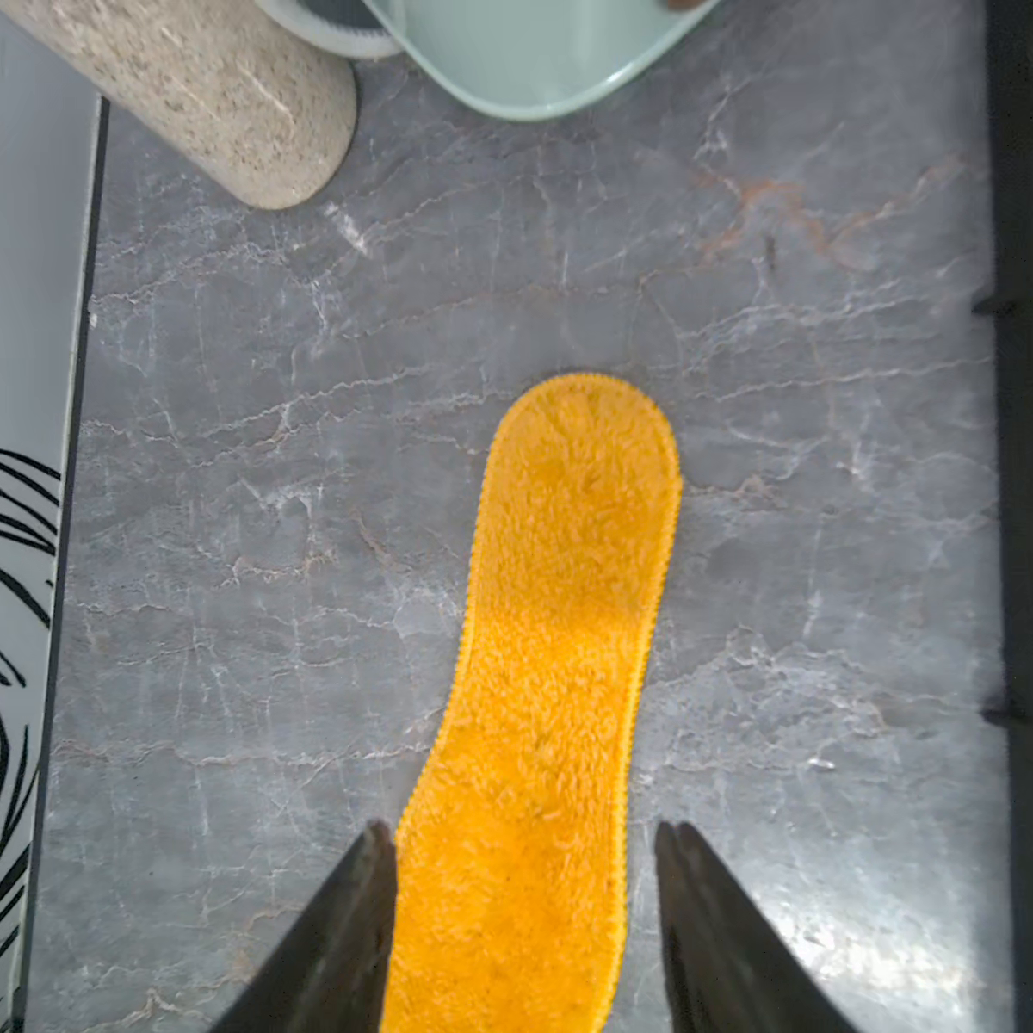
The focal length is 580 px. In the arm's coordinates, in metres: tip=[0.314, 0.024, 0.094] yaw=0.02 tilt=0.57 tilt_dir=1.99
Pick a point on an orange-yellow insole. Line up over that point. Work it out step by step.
Orange-yellow insole: pixel (553, 682)
Going straight down, the gripper lands at: (592, 712)
Offset right in the image ≈ -0.012 m
Offset up in the image ≈ 0.008 m
Image right, in the arm's axes = (cos(yaw), sin(yaw)) = (cos(0.02), sin(0.02)) = (1.000, 0.020)
Image up, in the arm's axes = (-sin(yaw), cos(yaw)) = (-0.020, 1.000)
Move = offset right × image right + offset up × image up = -0.012 × (1.000, 0.020) + 0.008 × (-0.020, 1.000) = (-0.012, 0.008) m
New position = tip + move = (0.314, 0.024) + (-0.012, 0.008) = (0.302, 0.032) m
Distance to move = √((-0.012)² + 0.008²) = 0.014 m
Lined up already (within 0.02 m)? 0.014 < 0.02, so yes
